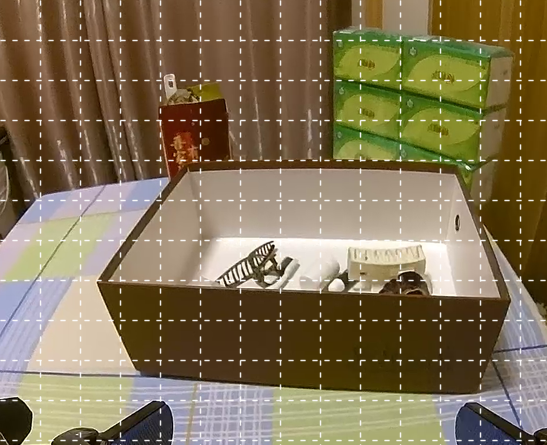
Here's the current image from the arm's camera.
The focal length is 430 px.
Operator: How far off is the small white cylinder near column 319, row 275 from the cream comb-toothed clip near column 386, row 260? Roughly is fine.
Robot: 8 centimetres
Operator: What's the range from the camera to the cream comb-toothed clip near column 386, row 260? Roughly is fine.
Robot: 51 centimetres
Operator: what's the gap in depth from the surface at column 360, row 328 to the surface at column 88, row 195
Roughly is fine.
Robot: 50 centimetres
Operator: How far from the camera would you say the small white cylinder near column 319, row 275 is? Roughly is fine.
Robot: 53 centimetres
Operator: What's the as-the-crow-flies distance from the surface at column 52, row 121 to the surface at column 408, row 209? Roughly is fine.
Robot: 159 centimetres
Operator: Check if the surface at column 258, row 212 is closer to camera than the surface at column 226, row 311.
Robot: no
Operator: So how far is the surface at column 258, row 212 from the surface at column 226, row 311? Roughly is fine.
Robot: 27 centimetres
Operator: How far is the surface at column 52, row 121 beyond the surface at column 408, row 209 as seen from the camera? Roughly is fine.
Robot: 105 centimetres
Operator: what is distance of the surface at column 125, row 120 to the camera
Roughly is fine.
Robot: 169 centimetres
